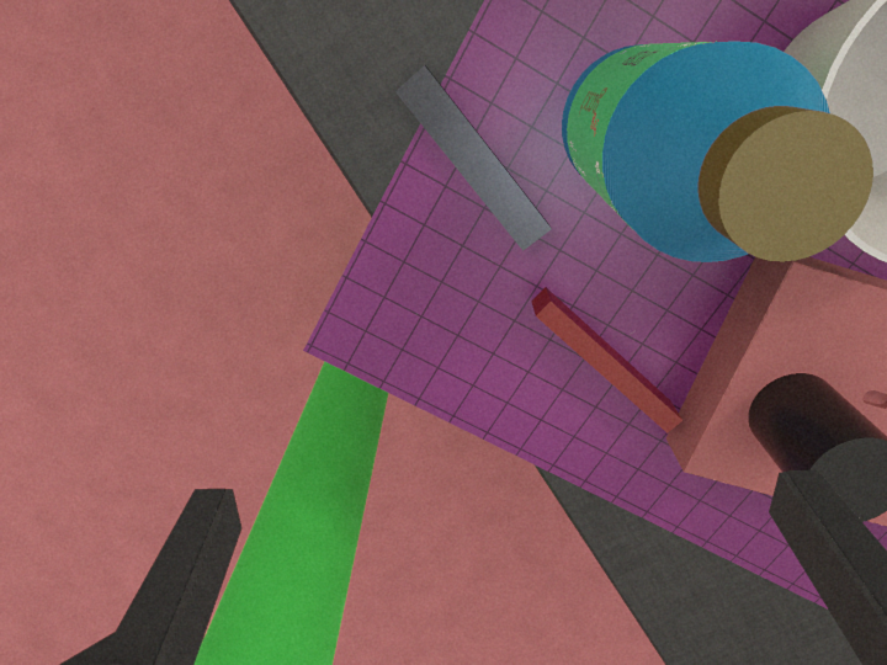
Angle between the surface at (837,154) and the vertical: 90°
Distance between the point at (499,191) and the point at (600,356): 8.0cm
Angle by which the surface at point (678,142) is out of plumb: 28°
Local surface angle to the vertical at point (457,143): 90°
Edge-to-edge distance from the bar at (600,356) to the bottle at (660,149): 4.6cm
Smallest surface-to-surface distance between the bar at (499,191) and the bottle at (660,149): 2.1cm
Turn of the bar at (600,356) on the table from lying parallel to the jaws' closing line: 44°
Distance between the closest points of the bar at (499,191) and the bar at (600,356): 2.1cm
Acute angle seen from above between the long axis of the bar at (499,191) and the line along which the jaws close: 52°
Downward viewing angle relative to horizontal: 67°
